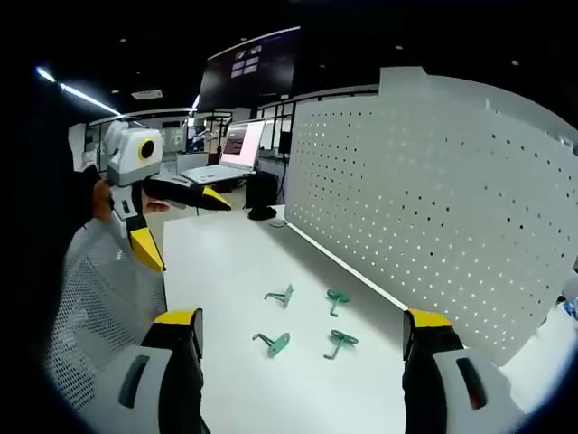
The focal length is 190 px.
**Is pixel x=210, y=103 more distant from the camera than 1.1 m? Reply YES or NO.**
NO

